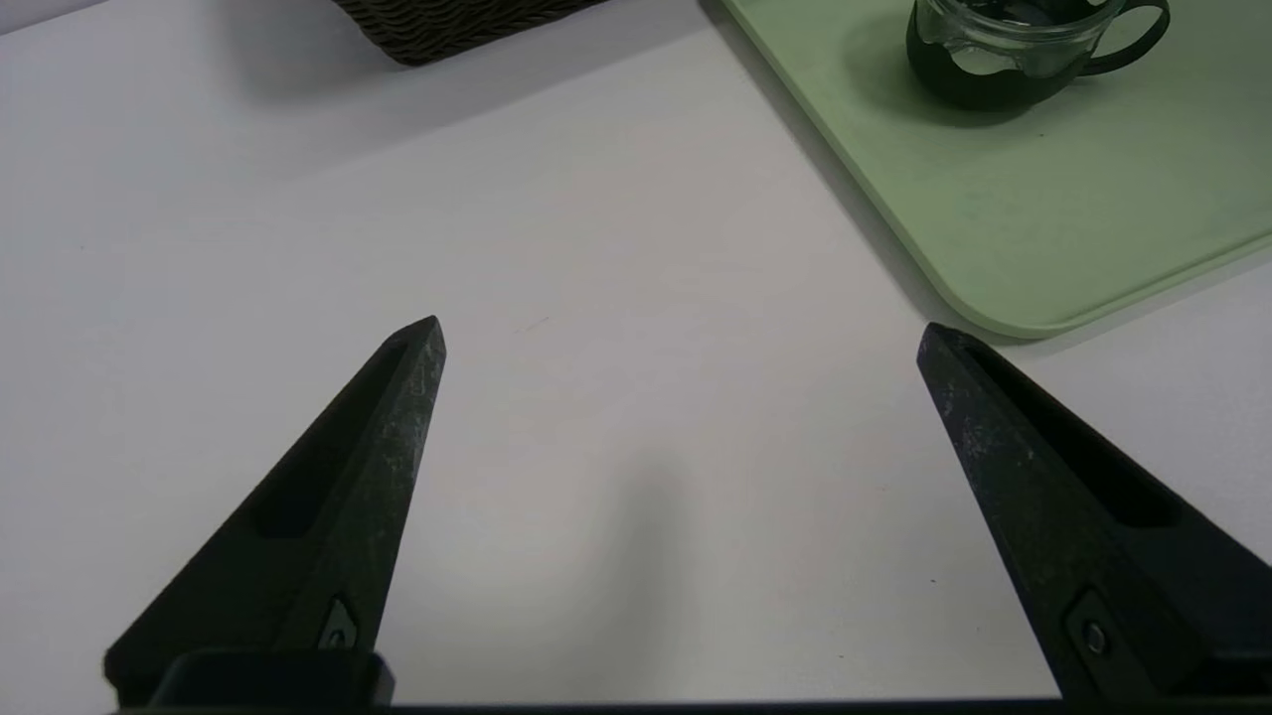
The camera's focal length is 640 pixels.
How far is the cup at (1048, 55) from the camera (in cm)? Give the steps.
Real size ≈ 9.4 cm
Endpoints: (908, 55), (1143, 55)
Apparent size = 1143 - 908 = 235 px
Distance from the camera = focal length × real size / apparent size = 640 × 9.4 / 235 = 25.6 cm
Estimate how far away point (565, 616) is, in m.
0.212
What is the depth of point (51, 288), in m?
0.300
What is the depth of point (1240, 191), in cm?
25.2
